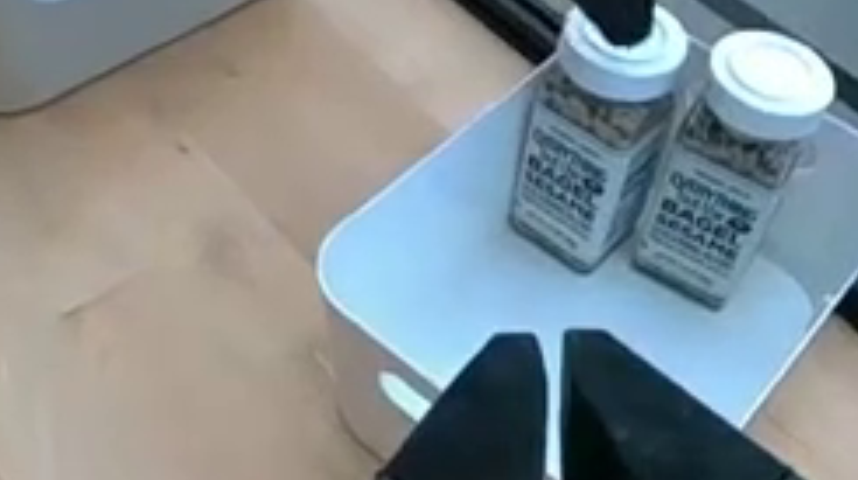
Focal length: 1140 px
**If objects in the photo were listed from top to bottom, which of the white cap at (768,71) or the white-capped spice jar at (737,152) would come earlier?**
the white cap

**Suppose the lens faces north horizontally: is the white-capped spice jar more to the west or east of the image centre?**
east

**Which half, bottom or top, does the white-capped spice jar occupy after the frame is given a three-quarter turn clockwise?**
top

